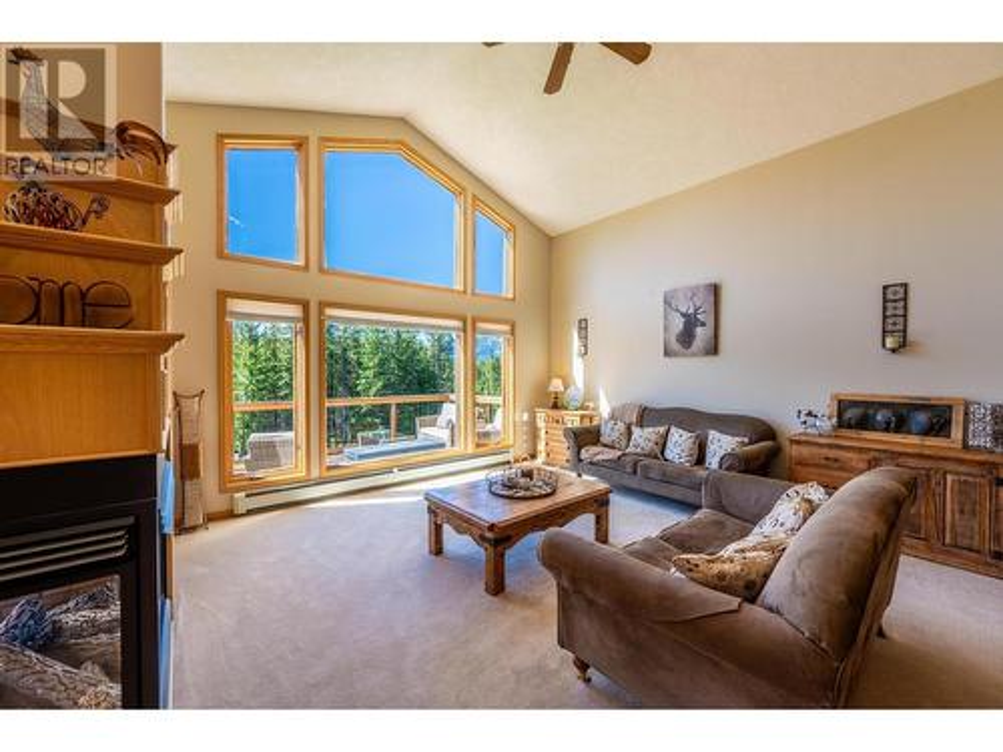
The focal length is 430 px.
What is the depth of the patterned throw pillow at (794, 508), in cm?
193.1
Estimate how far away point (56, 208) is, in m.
1.24
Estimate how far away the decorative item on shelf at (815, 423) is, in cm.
378.3
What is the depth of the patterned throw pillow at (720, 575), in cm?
147.9
